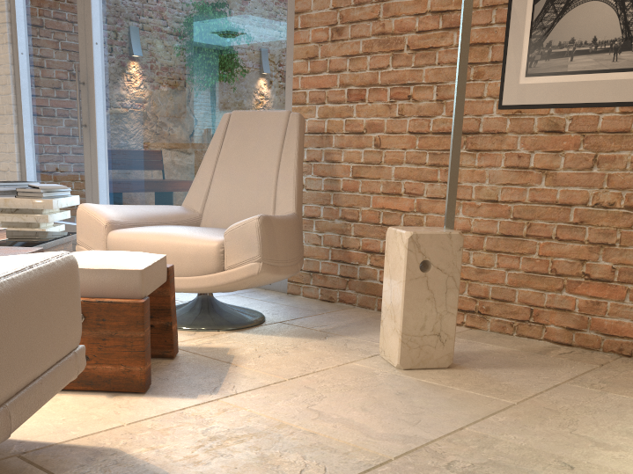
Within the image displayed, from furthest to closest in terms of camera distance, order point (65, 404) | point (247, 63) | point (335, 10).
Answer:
point (247, 63), point (335, 10), point (65, 404)

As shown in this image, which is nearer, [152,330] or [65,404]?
[65,404]

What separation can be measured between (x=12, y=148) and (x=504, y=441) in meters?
5.30

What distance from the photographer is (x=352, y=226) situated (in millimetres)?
4104

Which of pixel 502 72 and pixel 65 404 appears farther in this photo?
pixel 502 72

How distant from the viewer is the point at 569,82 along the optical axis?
3.32m

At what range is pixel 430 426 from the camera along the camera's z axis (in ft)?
7.39

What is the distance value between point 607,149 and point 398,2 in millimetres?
1248

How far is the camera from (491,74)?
3.57 m

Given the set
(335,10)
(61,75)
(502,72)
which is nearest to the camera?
(502,72)

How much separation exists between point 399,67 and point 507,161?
737mm

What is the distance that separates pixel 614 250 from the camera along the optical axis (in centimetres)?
323

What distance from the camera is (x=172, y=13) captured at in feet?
16.7

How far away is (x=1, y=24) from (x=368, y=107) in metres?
3.66

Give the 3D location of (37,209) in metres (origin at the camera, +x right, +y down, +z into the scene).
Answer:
(-1.63, -0.16, 4.52)

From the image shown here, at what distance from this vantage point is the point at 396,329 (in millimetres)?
2892

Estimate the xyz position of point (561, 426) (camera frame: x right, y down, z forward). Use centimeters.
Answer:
(74, 57, 229)

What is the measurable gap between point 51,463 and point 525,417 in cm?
142

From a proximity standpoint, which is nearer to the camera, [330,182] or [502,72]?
[502,72]

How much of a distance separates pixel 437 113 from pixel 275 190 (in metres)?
0.84

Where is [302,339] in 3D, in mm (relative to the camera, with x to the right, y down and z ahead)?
(-60, 445, 3320)

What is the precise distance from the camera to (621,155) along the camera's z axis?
3.21m

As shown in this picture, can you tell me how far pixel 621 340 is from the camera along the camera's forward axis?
3.22 m
